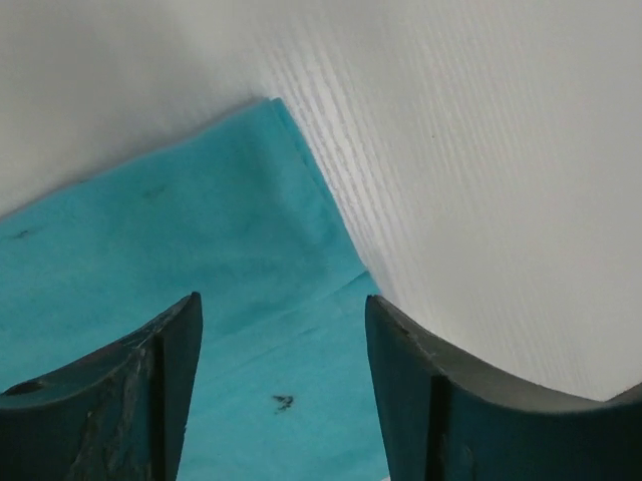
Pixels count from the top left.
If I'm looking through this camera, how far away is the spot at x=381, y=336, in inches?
4.8 in or so.
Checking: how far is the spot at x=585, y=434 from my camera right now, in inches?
The camera is 1.8 in from the spot at x=585, y=434.
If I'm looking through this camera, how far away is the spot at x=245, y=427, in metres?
Depth: 0.218 m.
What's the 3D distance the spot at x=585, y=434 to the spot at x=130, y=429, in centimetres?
About 7.2 cm.
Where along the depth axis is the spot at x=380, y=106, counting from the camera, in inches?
I'd estimate 7.3 in.
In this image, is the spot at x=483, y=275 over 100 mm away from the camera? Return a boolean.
true
